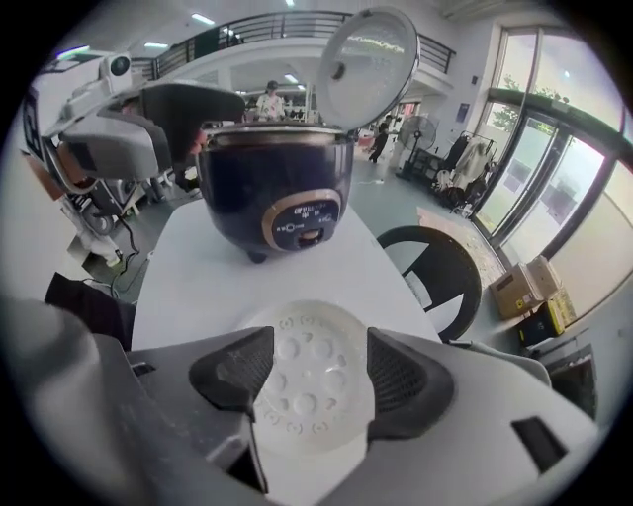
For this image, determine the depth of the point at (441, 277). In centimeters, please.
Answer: Roughly 61.9 cm
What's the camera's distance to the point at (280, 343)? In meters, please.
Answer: Roughly 0.244 m
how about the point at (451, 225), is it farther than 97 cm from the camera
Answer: Yes
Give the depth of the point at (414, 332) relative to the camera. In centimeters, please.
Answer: Roughly 27.3 cm
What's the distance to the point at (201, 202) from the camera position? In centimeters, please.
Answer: Roughly 48.0 cm
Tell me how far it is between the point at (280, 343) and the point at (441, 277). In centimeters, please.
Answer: Roughly 77.7 cm
